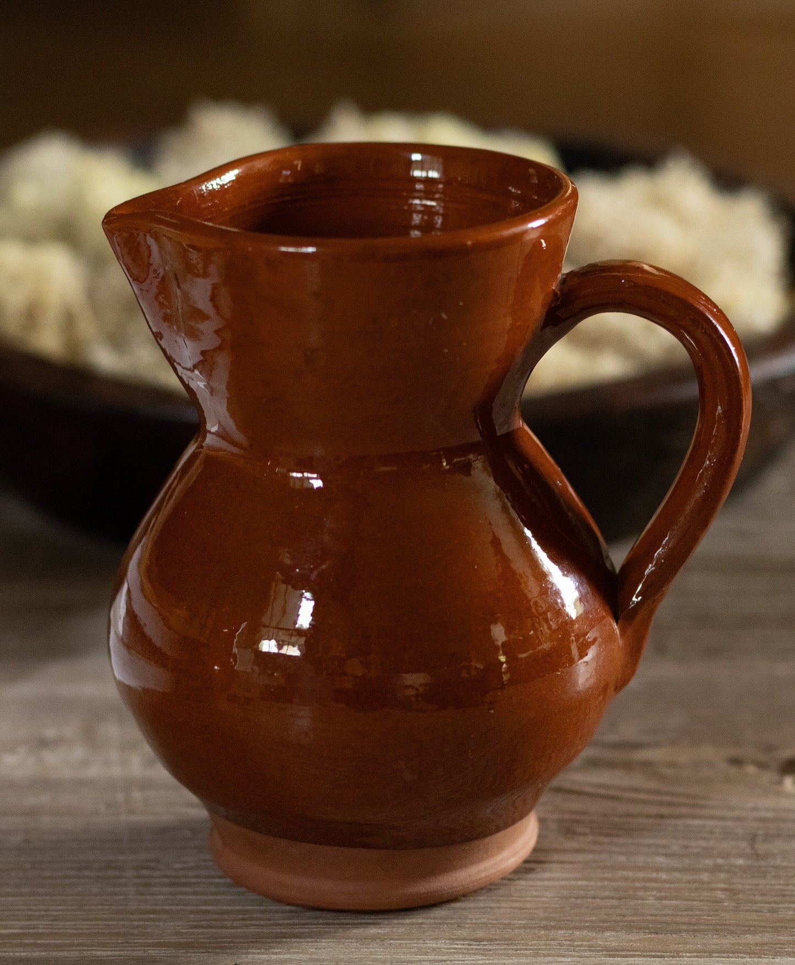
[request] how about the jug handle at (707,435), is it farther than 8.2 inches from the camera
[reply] yes
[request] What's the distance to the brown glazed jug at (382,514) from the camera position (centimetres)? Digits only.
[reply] 46.9
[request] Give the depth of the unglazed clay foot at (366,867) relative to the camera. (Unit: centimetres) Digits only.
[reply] 50.2
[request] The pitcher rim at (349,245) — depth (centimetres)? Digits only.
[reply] 44.3
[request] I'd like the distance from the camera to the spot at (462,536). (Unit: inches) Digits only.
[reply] 18.6
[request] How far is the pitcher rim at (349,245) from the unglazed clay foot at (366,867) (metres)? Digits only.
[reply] 0.166
